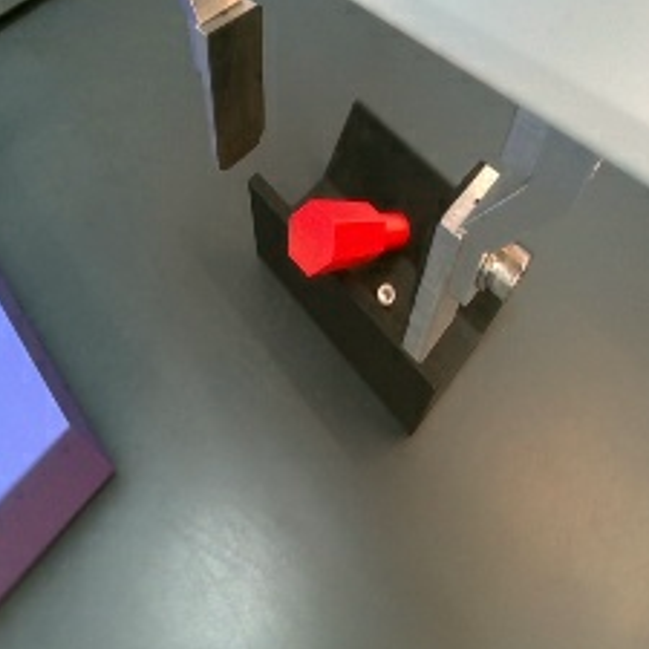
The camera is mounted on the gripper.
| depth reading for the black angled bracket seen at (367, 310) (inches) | 8 |
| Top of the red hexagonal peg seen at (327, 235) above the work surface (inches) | 3 |
